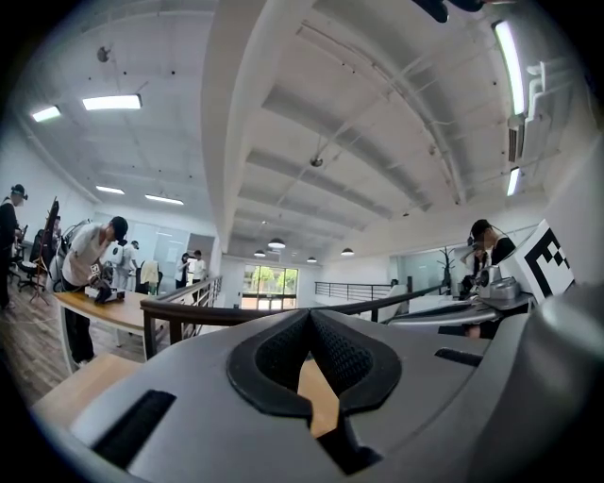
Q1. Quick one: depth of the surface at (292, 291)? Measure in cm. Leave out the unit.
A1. 694.6

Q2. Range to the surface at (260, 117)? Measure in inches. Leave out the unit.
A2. 80.0

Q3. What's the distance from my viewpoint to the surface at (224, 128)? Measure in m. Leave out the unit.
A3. 0.811

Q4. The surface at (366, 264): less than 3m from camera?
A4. Nope

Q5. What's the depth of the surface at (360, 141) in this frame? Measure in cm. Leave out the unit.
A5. 239.1

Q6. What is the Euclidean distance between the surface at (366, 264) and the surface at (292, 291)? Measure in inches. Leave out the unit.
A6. 151.0

